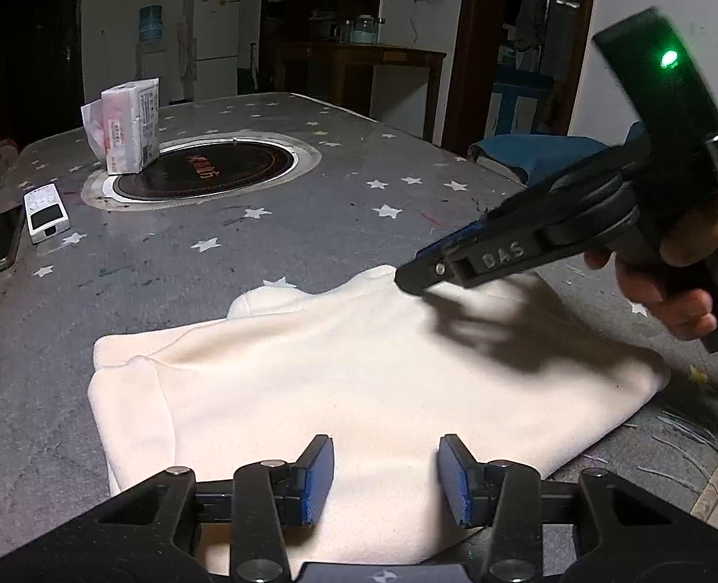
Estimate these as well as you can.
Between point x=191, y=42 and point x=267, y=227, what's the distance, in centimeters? 440.7cm
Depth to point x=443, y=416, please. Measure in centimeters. 17.6cm
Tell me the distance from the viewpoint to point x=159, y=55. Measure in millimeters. 3752mm
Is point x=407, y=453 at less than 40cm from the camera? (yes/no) Yes
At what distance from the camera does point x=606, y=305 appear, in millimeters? 298mm
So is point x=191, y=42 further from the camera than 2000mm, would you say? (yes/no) Yes
